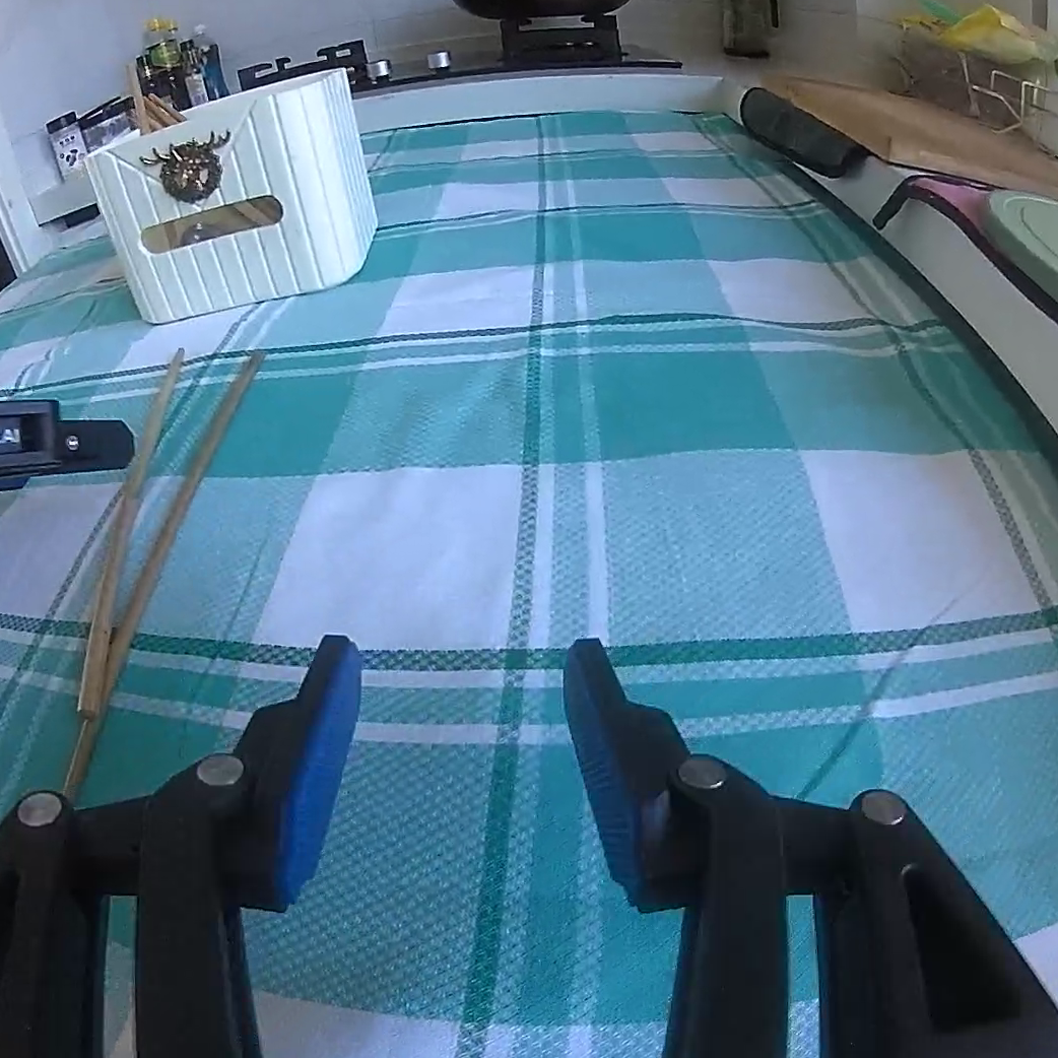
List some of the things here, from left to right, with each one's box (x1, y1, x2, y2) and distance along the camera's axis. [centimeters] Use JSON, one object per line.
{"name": "seasoning bottle", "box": [47, 111, 87, 178], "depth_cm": 74.8}
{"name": "wooden chopstick", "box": [64, 351, 263, 800], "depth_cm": 18.5}
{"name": "wooden chopstick", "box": [77, 349, 184, 717], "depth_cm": 17.0}
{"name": "white plastic basket", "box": [86, 69, 377, 323], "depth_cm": 29.9}
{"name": "seasoning bottle", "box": [181, 39, 209, 106], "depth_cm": 100.1}
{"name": "black gas stove", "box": [238, 15, 681, 94], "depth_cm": 75.5}

